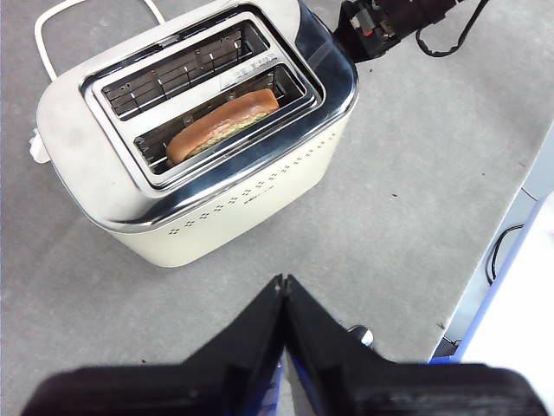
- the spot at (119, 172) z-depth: 29 cm
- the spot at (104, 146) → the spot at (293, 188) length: 19 cm
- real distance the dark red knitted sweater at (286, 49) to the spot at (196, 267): not in view
